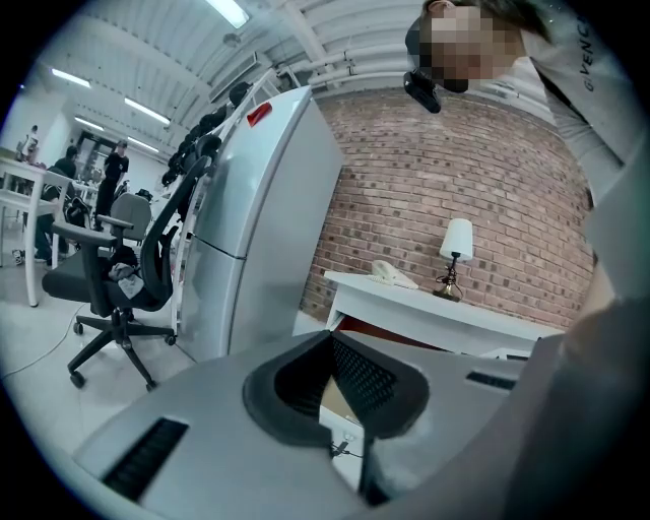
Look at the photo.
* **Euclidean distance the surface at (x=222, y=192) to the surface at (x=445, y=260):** 1147 millimeters
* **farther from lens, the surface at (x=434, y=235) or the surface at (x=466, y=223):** The surface at (x=434, y=235)
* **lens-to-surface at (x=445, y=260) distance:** 702 millimeters
